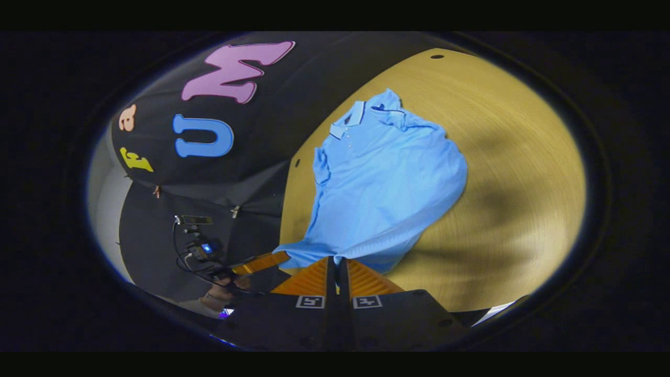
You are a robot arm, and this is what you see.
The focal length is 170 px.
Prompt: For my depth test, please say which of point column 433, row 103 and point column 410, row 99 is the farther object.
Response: Probably point column 410, row 99.

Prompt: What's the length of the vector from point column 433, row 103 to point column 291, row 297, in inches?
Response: It comes to 13.5 in.

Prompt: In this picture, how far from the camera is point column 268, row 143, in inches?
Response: It's about 28.4 in away.

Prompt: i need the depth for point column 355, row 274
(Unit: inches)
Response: It's roughly 4.3 in from the lens.

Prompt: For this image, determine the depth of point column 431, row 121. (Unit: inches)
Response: It's about 8.7 in away.

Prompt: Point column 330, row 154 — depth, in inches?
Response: I'd estimate 20.4 in.

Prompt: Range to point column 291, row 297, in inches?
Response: 2.7 in or so.

